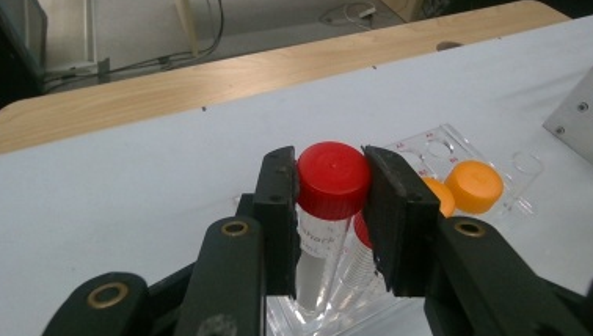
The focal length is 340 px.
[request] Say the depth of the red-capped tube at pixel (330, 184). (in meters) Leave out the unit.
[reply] 0.098
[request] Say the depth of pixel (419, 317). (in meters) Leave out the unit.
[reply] 0.221
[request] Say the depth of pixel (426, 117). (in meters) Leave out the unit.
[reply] 0.347
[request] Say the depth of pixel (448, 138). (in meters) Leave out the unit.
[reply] 0.226
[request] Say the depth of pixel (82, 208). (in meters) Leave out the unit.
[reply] 0.259
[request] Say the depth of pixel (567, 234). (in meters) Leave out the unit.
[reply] 0.267
